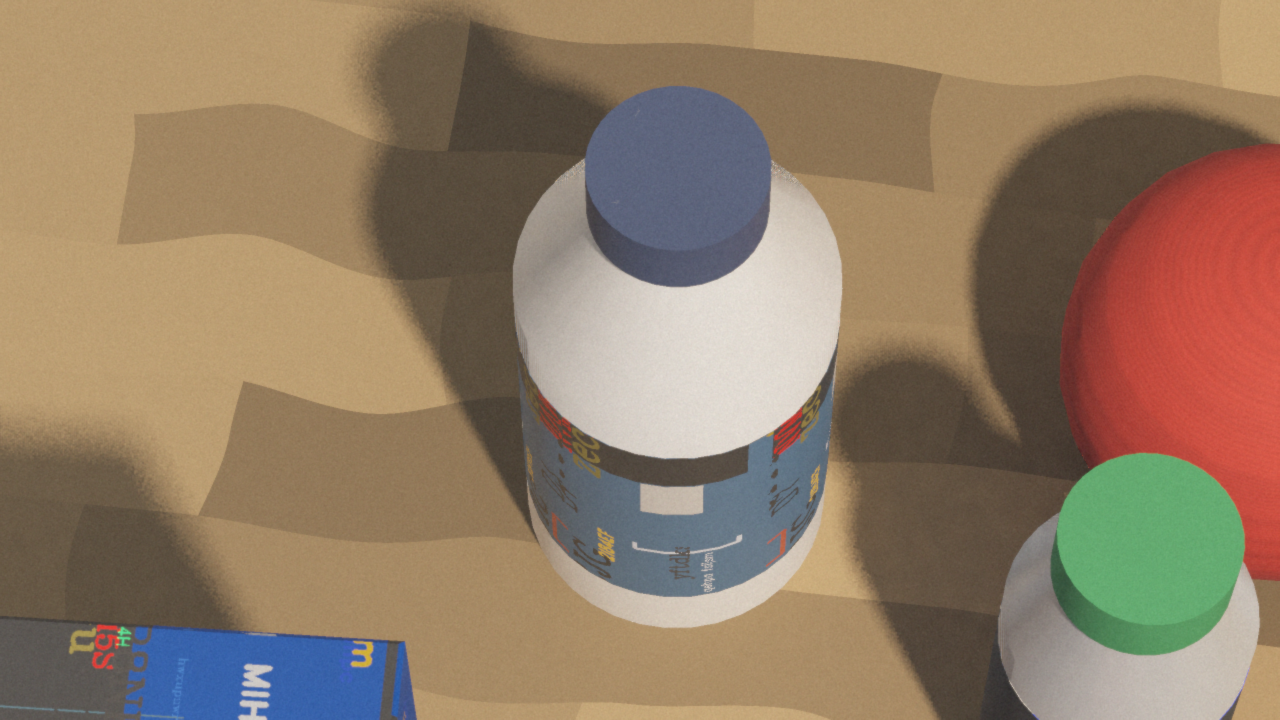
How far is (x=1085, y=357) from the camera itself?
2.394 feet

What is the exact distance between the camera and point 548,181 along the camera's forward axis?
0.802 meters

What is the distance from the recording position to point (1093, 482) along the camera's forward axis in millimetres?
662

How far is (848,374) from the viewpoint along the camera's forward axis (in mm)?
784

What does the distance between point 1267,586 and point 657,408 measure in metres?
0.145

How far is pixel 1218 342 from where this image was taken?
710 mm

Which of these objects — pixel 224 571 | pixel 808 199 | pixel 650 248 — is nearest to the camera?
pixel 650 248

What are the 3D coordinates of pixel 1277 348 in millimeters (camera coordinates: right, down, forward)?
(109, -2, 707)

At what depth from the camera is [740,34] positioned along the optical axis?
0.817 m

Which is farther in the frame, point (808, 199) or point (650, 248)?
point (808, 199)

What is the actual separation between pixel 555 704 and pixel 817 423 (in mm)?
81

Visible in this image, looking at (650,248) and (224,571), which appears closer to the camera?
(650,248)

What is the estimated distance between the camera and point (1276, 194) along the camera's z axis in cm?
72.0

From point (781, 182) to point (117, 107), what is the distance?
6.94 inches

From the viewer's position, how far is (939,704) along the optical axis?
75.5 centimetres

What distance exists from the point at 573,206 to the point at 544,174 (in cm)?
12.3

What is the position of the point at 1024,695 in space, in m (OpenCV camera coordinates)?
(0.064, 0.056, 0.687)

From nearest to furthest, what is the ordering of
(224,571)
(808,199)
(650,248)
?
(650,248)
(808,199)
(224,571)

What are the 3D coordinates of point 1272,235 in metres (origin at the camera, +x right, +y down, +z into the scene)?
(0.110, -0.022, 0.715)

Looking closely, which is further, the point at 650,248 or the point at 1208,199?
the point at 1208,199

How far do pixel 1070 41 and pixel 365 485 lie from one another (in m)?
0.167

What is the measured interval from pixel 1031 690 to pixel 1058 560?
0.033 meters

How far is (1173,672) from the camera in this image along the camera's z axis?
2.193 ft
